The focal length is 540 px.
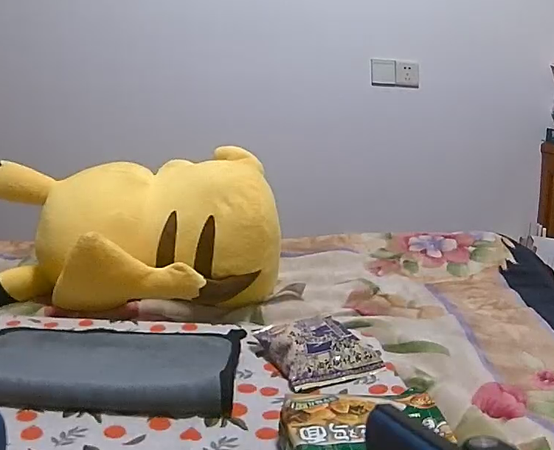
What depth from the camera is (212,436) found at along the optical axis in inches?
18.02

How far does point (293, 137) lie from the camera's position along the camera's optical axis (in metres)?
1.866

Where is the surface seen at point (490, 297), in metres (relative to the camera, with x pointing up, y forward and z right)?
(-0.119, 0.911, 0.380)

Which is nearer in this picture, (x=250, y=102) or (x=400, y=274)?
(x=400, y=274)

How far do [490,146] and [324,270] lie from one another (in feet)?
3.893

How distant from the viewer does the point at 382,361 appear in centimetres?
60.4

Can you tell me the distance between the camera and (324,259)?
3.497 feet

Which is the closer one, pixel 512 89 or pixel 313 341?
pixel 313 341

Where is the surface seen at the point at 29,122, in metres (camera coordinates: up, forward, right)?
(0.388, 1.799, -0.871)

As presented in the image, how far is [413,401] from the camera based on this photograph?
17.70 inches

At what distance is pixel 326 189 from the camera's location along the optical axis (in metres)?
1.905

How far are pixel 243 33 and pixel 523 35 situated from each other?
40.99 inches

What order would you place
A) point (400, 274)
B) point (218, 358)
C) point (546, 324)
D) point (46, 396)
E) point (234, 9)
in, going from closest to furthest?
point (46, 396) → point (218, 358) → point (546, 324) → point (400, 274) → point (234, 9)

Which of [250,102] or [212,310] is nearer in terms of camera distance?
[212,310]

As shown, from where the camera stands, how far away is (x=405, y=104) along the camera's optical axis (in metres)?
1.859

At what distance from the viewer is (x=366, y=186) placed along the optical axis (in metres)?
1.909

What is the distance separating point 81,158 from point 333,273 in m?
1.191

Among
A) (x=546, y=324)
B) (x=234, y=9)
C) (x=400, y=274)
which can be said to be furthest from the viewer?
(x=234, y=9)

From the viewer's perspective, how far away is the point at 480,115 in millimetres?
1873

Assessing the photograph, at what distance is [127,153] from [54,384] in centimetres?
145.0

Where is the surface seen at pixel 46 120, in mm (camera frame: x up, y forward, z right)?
(388, 1803, -807)

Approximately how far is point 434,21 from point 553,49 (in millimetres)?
498

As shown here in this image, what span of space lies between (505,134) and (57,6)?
5.482ft
